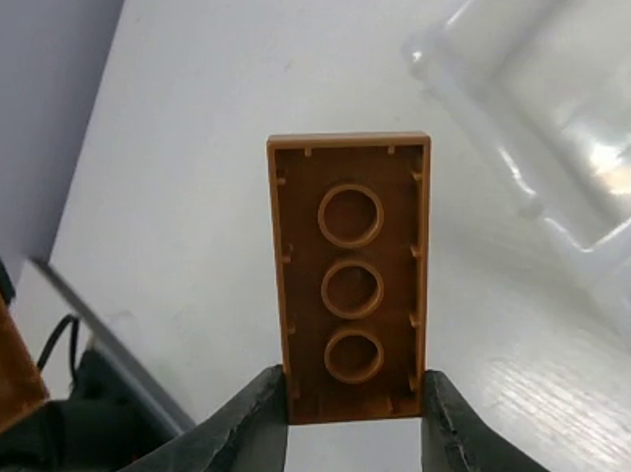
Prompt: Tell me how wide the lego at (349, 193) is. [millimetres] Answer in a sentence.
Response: For the lego at (349, 193), the width is 31 millimetres.

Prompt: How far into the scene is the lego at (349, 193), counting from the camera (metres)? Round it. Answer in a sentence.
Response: In this image, the depth of the lego at (349, 193) is roughly 0.12 metres.

